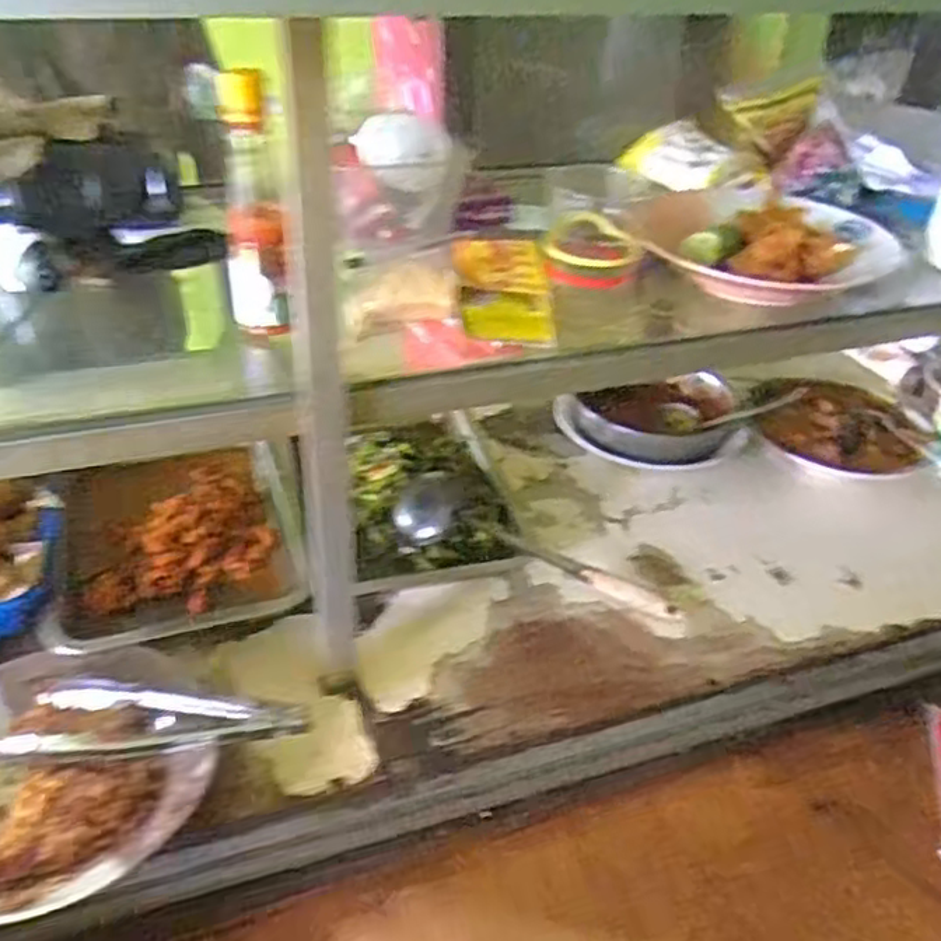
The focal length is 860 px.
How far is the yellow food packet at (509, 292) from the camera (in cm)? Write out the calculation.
Edge pixels: (505, 238), (505, 344)
Physical size ≈ 7.2 cm
Apparent size = 344 - 238 = 106 px
Depth = focal length · physical size / apparent size = 860 · 7.2 / 106 = 58.4 cm
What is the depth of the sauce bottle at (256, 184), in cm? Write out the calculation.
Edge pixels: (243, 67), (261, 335)
Physical size ≈ 16.9 cm
Apparent size = √((261 - 243)² + (335 - 67)²) = 269 px
Depth = focal length · physical size / apparent size = 860 · 16.9 / 269 = 54.0 cm
